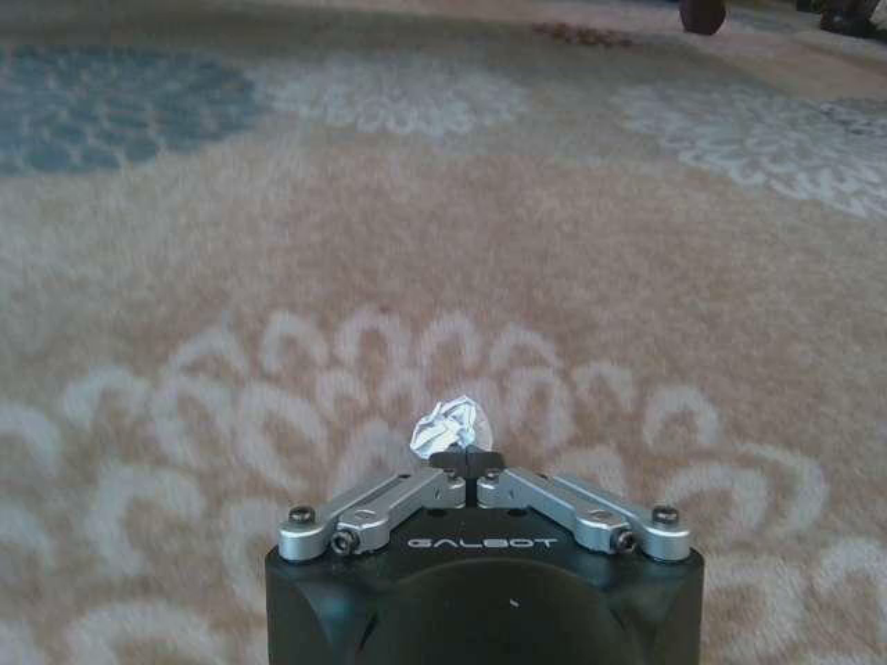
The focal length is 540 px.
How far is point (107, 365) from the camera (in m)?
0.260
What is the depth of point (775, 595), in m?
0.204
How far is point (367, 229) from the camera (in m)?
0.383
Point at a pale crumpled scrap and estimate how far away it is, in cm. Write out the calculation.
Location: (449, 421)
Edges: (413, 432), (488, 421)
Size in pixels = √((488 − 413)² + (432 − 421)²) = 76 px
True size ≈ 3.3 cm
Distance from the camera = focal length × true size ÷ size in pixels = 540 × 3.3 ÷ 76 = 23.4 cm
